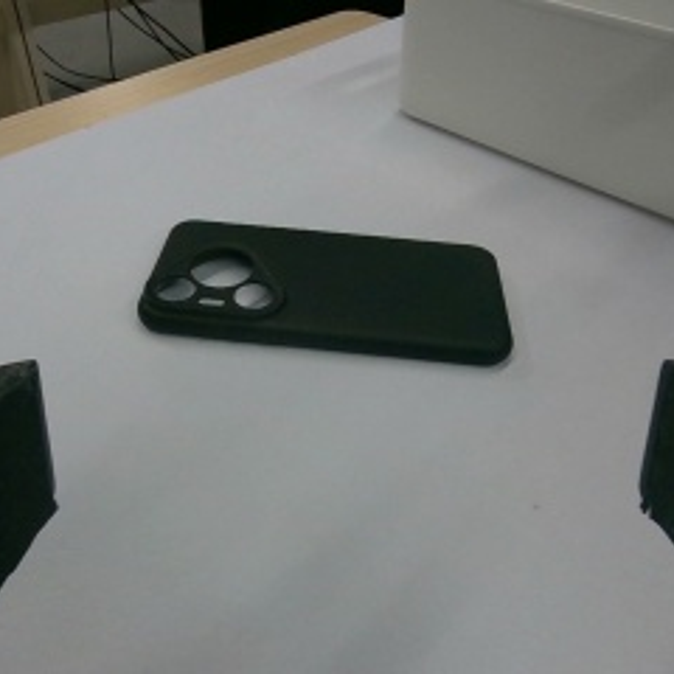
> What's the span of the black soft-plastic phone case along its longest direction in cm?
16.4 centimetres
